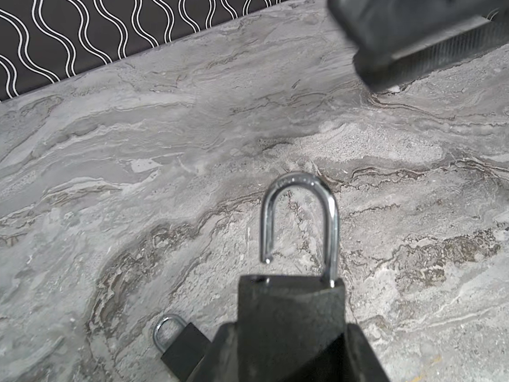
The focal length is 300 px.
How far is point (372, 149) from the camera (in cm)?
37.9
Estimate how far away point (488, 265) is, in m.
0.292
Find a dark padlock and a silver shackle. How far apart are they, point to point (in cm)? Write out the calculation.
Dark padlock: at (290, 323), depth: about 8.6 cm
Silver shackle: at (333, 237), depth: about 9.5 cm
Difference in the image plane: about 2.5 cm
Depth difference = 9.5 - 8.6 = 0.9 cm
Distance = sqrt(difference in the image plane^2 + depth difference^2) = sqrt(2.5^2 + 0.9^2) = 2.7 cm
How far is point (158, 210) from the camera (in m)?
0.326
